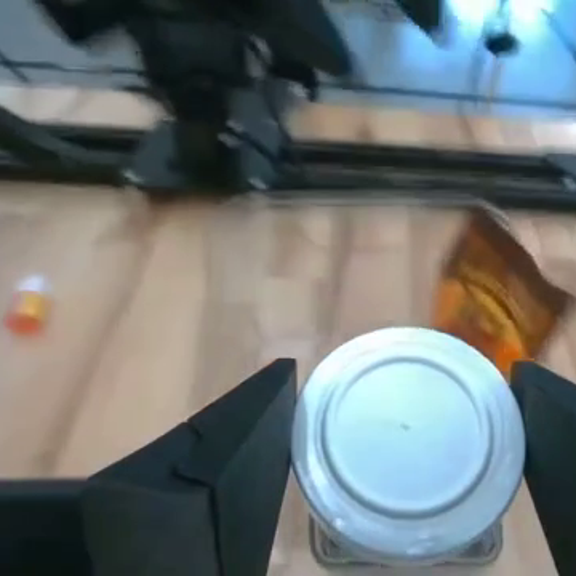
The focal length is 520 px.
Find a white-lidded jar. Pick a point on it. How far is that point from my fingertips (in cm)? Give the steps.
Where the fingertips would meet: at (414, 379), depth ≈ 10.9 cm
White-lidded jar: at (408, 429), depth ≈ 9.5 cm
Forward = object depth - fingertip depth = 9.5 - 10.9 = -1.4 cm
Right of the fingertips ≈ -0.2 cm
Down from the fingertips ≈ 0.7 cm
Distance = √(forward² + right² + down²) = √((-1.4)² + (-0.2)² + 0.7²) = 1.6 cm
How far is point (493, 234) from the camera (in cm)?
26.7
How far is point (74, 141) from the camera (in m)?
0.48
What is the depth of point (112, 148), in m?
0.49
